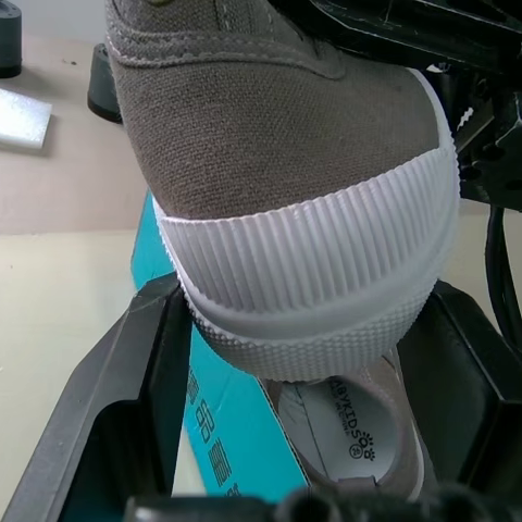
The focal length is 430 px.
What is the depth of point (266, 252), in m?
0.064
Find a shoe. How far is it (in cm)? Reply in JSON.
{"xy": [297, 158], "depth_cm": 6.6}
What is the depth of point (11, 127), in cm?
29.4
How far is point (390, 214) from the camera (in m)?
0.068
